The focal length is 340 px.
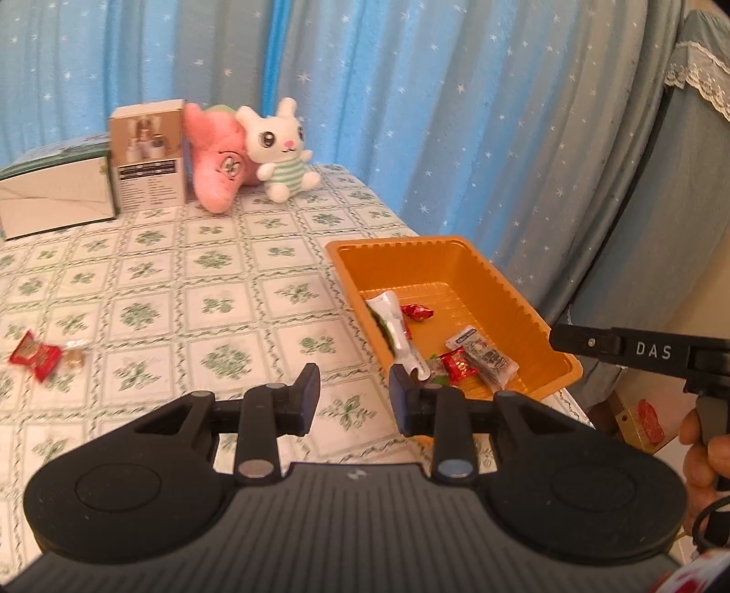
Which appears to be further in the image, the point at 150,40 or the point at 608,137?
the point at 608,137

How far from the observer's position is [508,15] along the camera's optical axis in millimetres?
598

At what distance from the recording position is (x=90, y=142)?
0.462 m

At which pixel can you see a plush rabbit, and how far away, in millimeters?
[278,146], 544 millimeters

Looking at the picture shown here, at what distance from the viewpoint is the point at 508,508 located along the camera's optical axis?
4.6cm

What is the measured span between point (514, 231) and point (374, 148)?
0.590 meters

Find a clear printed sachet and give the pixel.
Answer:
(484, 353)

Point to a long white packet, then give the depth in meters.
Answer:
(395, 326), 0.356 meters

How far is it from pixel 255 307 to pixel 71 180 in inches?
16.32

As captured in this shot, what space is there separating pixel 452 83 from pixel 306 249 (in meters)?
0.619

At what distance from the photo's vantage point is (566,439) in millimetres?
62

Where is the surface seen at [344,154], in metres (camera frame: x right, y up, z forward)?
(-0.032, 0.352, 0.851)

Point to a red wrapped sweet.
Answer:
(34,360)

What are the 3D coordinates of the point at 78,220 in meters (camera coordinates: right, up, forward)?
(-0.492, 0.121, 0.447)

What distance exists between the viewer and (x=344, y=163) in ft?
2.844

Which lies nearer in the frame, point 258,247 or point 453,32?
point 258,247

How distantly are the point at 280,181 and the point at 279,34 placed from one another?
36.6cm

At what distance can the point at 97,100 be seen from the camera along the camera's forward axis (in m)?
0.588

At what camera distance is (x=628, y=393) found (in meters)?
1.032

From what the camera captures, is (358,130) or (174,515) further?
(358,130)

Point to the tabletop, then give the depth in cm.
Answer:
(183, 283), 40.0 cm

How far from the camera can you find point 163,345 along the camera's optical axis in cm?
32.3
